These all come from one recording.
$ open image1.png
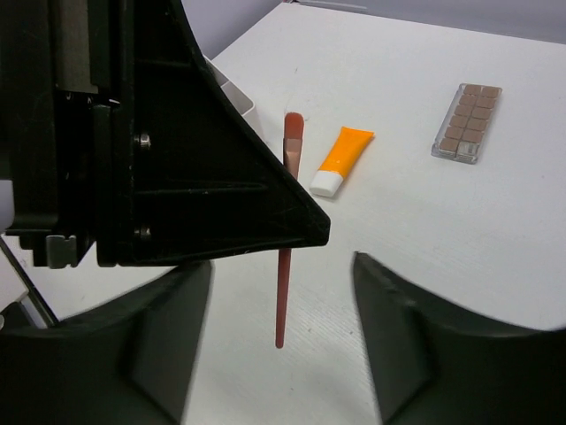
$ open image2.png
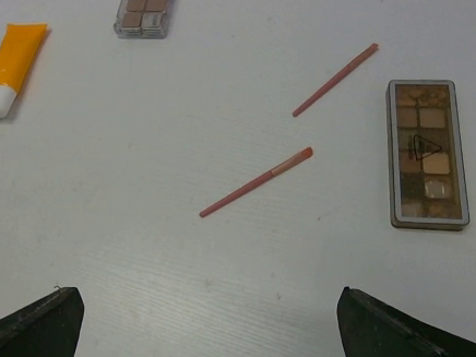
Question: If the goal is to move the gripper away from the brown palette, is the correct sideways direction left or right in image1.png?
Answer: left

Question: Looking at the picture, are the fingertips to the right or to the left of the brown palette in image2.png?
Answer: left

